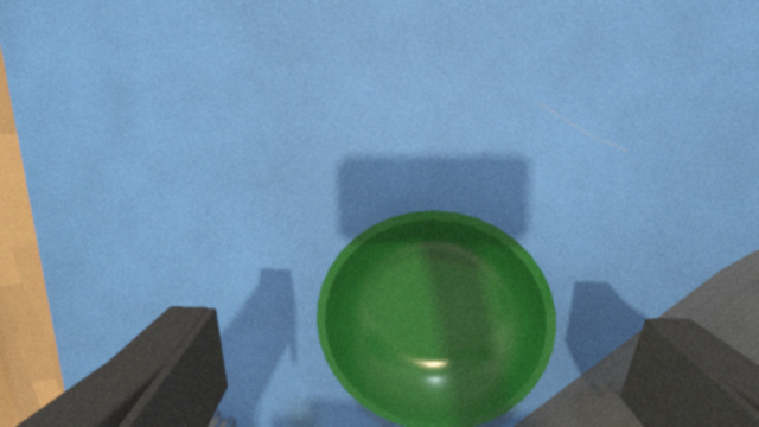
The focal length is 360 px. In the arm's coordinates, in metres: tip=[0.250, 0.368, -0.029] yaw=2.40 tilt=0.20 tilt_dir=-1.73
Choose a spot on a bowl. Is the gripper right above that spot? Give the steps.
Bowl: pixel (437, 320)
Going straight down, the gripper lands at: (425, 281)
Gap right in the image ≈ 0.005 m
Gap up in the image ≈ -0.014 m
Image right, in the arm's axes = (cos(yaw), sin(yaw)) = (cos(2.40), sin(2.40)) = (-0.737, 0.675)
Image up, in the arm's axes = (-sin(yaw), cos(yaw)) = (-0.675, -0.737)
Move = gap right × image right + gap up × image up = 0.005 × (-0.737, 0.675) + (-0.014) × (-0.675, -0.737) = (0.006, 0.014) m
Goal = tip + move = (0.250, 0.368) + (0.006, 0.014) = (0.256, 0.382) m
Length of the move = √(0.006² + 0.014²) = 0.015 m
Lined up (within 0.02 m)? 0.015 < 0.02, so yes
